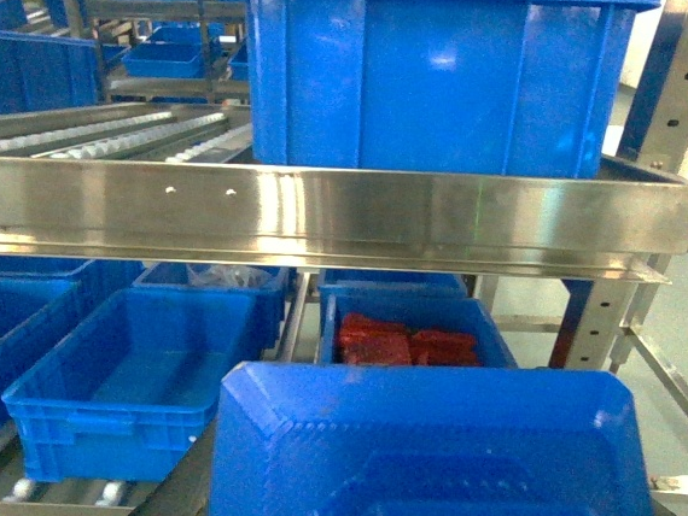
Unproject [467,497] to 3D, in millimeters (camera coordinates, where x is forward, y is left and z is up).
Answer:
(62, -16, -31)

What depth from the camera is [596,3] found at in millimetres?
403

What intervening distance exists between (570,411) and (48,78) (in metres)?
1.346

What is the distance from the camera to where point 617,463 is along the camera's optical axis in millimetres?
65

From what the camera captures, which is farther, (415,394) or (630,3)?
(630,3)

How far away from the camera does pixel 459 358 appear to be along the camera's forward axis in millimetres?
1027

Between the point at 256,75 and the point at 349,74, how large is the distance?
85 mm

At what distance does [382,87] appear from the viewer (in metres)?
0.441

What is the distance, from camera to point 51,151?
0.816 meters

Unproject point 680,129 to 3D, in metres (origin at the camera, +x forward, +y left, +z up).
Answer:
(0.561, -0.386, 0.148)

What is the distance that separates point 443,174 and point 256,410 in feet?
1.338

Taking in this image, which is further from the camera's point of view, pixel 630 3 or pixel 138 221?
pixel 138 221

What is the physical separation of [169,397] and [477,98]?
864mm

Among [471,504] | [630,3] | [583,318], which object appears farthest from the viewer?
[583,318]

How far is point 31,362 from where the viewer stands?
98.1 cm

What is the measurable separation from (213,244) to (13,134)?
63.3cm

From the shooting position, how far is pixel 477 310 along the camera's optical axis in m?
1.106

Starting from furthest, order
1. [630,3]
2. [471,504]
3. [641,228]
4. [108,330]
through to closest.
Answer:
[108,330] > [641,228] > [630,3] > [471,504]

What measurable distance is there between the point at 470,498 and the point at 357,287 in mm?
1089

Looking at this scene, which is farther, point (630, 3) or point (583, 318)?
point (583, 318)

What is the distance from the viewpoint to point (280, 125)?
0.457 m

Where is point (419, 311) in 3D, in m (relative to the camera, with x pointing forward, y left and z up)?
(1.128, -0.174, -0.126)

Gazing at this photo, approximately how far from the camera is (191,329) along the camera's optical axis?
1145 millimetres
